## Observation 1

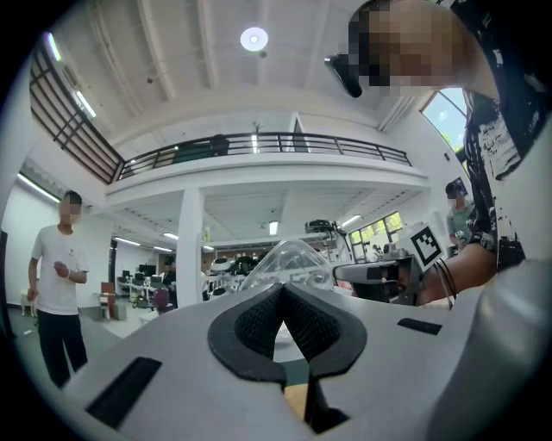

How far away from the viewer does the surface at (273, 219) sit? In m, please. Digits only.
4.14
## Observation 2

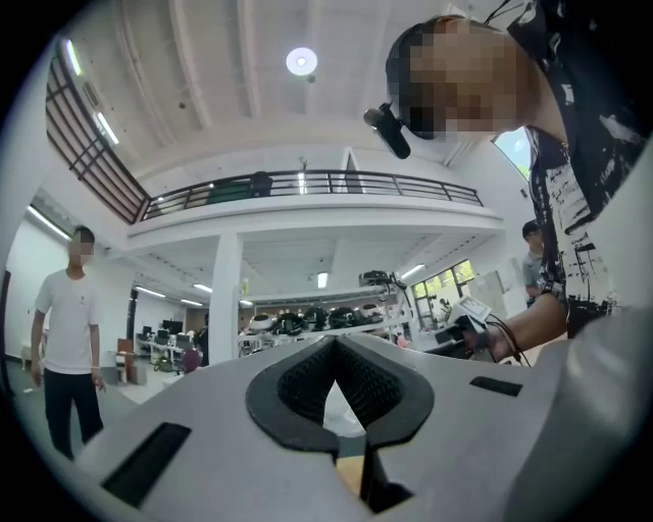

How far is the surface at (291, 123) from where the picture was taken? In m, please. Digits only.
3.28
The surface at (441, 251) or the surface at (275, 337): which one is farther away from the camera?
surface at (441, 251)
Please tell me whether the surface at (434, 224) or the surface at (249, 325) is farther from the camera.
surface at (434, 224)
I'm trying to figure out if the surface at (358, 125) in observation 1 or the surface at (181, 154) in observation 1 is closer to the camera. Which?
surface at (181, 154) in observation 1
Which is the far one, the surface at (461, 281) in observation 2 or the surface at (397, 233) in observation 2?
surface at (461, 281) in observation 2
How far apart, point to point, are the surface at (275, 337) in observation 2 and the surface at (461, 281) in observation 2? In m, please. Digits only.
6.06
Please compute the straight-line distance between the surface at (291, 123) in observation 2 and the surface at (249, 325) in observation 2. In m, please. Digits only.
4.76
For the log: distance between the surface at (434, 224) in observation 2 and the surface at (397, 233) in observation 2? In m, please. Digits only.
0.67
